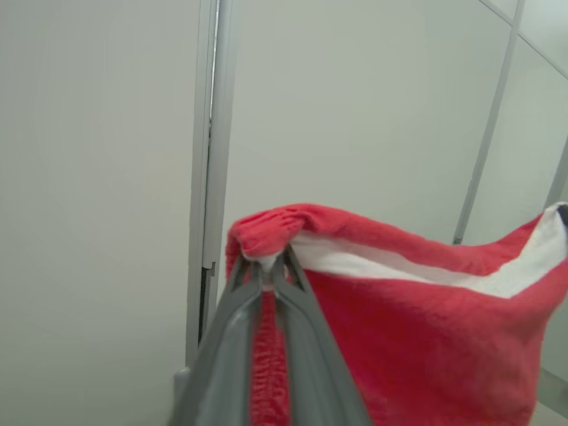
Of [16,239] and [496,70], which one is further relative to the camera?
[496,70]

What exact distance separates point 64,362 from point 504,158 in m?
1.427

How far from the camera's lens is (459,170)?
114.5 centimetres

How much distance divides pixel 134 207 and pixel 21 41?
0.272 m

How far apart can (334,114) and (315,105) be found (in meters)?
0.063

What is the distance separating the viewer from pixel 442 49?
2.944ft

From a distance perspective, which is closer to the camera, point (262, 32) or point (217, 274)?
point (262, 32)

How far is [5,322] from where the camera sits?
419 millimetres

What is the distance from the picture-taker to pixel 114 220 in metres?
0.485

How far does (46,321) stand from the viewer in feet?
1.491

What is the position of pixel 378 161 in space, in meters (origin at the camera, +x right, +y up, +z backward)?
(0.271, 0.147, -0.853)

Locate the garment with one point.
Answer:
(427, 331)

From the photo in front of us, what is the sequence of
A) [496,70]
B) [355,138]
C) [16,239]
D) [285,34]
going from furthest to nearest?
[496,70], [355,138], [285,34], [16,239]

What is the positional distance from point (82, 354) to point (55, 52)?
0.501 meters

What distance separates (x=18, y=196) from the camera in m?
0.400

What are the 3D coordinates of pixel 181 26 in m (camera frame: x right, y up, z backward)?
(-0.167, 0.306, -0.476)

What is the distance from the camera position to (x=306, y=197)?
0.716 m

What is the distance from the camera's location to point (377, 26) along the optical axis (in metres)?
0.724
